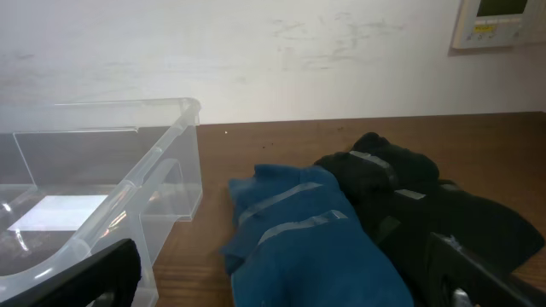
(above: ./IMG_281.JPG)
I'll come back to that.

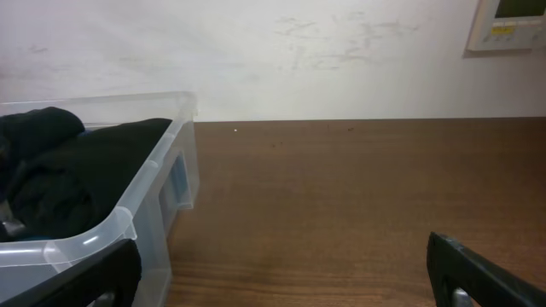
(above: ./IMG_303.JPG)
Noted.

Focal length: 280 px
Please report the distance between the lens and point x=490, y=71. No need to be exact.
55cm
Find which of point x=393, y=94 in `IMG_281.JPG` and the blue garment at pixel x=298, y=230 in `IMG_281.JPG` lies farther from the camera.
point x=393, y=94 in `IMG_281.JPG`
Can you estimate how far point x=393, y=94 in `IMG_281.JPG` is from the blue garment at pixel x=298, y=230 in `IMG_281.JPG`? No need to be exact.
47cm
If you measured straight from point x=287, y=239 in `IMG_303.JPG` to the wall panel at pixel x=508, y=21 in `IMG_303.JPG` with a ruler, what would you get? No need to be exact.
55cm
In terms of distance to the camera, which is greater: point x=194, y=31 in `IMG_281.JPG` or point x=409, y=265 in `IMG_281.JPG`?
point x=194, y=31 in `IMG_281.JPG`
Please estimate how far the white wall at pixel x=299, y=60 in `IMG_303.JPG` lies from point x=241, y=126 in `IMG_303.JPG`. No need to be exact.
18cm
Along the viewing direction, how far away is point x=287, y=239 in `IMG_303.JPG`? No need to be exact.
32cm
